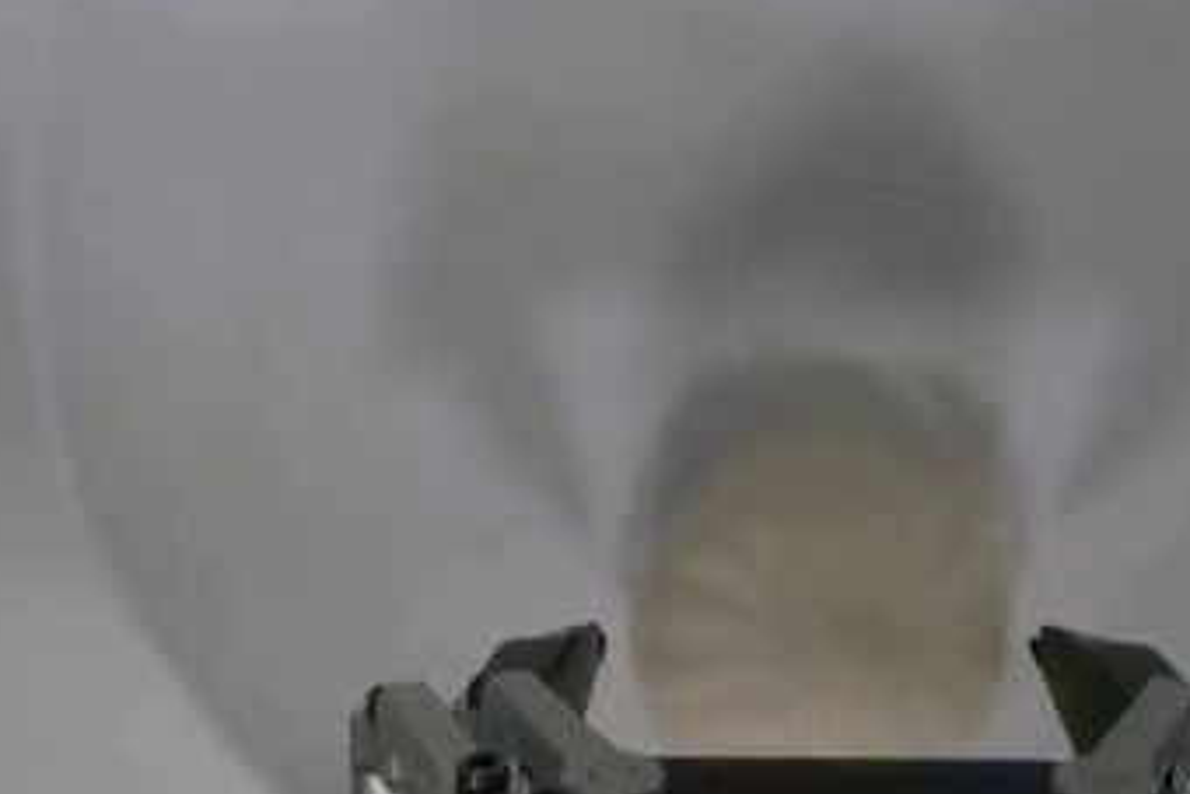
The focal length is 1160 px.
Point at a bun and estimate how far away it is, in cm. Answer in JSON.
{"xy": [827, 554], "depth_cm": 25.9}
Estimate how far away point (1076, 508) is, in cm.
26.5
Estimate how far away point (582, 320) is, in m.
0.26
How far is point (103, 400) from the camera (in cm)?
23.7
